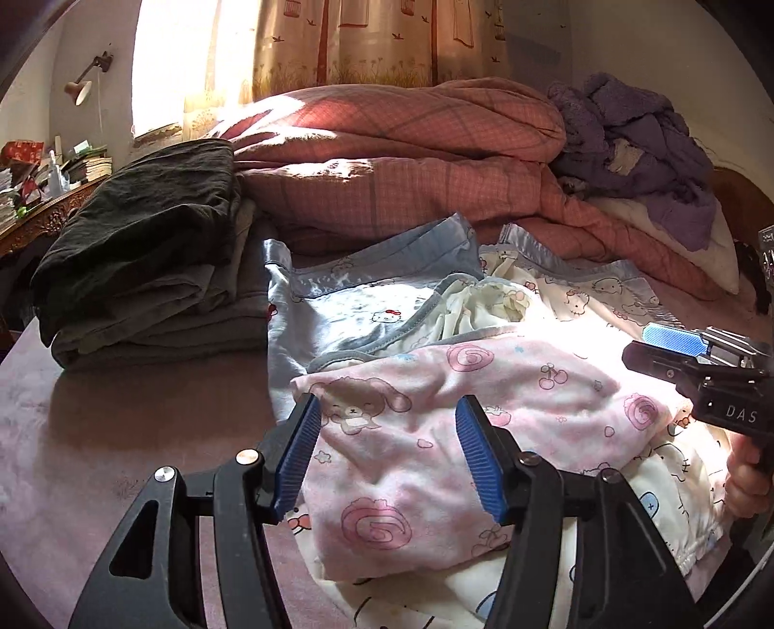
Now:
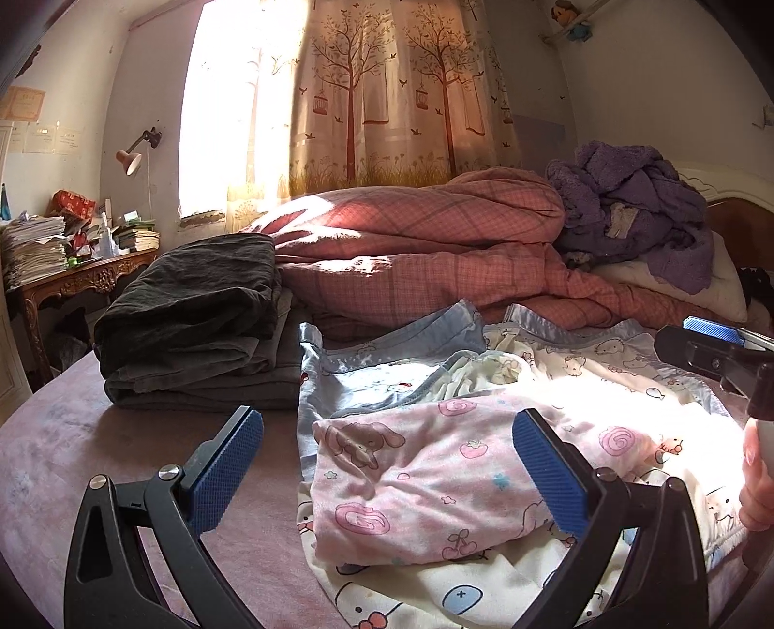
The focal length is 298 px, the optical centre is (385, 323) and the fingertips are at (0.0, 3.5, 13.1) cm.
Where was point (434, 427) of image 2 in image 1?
[445, 387]
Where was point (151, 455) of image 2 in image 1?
[106, 431]
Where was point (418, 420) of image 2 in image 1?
[426, 376]
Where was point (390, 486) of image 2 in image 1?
[400, 470]
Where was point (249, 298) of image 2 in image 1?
[199, 216]
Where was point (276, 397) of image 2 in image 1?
[239, 337]
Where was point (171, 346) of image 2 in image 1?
[112, 292]
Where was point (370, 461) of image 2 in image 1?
[370, 431]
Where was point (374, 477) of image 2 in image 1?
[378, 455]
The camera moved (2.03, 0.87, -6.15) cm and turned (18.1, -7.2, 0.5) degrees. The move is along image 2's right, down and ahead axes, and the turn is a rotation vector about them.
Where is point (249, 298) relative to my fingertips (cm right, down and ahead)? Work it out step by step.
Match in image 1: (199, 216)
Lens distortion: too large to triangulate
Depth: about 27.6 cm
Right of the camera: about -13.6 cm
Down from the camera: about -2.5 cm
From the fingertips = (right, down, depth) - fingertips = (-13.6, -2.5, 27.6) - (0.0, 3.5, 13.1) = (-13.6, -6.0, 14.5) cm
If I closed now, would that point be between the fingertips? no
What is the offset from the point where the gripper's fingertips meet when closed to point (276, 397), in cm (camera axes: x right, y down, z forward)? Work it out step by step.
Match in image 1: (239, 337)
Lens distortion: too large to triangulate
Depth: about 29.4 cm
Right of the camera: about -11.6 cm
Down from the camera: about 7.9 cm
From the fingertips = (right, down, depth) - fingertips = (-11.6, 7.9, 29.4) - (0.0, 3.5, 13.1) = (-11.6, 4.4, 16.3) cm
If I closed now, would that point be between the fingertips? no
